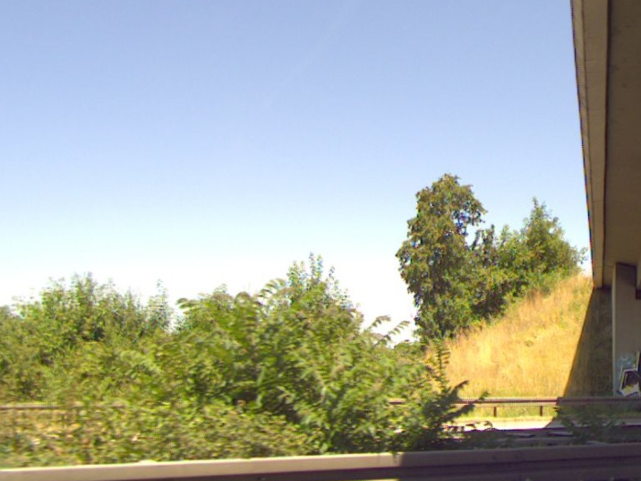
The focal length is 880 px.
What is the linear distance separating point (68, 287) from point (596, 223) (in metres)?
18.2

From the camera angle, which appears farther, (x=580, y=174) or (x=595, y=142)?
(x=580, y=174)

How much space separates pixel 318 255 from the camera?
37.4 metres

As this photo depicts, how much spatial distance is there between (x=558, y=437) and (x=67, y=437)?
15.0ft

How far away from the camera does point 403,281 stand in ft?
182

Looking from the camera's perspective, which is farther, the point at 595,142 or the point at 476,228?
the point at 476,228

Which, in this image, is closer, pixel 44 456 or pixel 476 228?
pixel 44 456

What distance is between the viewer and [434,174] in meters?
55.1

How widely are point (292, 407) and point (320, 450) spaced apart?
1.67 m

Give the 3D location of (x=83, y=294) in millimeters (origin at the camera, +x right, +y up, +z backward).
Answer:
(-8385, -1941, -33000)

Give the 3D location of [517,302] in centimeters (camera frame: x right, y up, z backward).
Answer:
(1111, -327, -4843)

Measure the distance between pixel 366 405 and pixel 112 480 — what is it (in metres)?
2.00

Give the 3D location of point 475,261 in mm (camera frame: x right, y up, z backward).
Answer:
(9408, -1168, -52698)

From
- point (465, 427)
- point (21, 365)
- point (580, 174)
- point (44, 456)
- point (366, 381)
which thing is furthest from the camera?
point (21, 365)

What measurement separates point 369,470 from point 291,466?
2.03 ft

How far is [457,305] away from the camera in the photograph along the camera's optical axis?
5132cm

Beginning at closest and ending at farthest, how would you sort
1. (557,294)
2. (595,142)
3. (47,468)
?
(47,468)
(595,142)
(557,294)

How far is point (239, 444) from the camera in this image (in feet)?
19.8

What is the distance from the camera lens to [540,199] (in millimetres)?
52781

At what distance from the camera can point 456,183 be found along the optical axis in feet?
175

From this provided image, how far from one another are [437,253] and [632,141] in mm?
35497

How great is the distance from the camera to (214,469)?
5.95 m

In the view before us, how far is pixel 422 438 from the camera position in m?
7.02
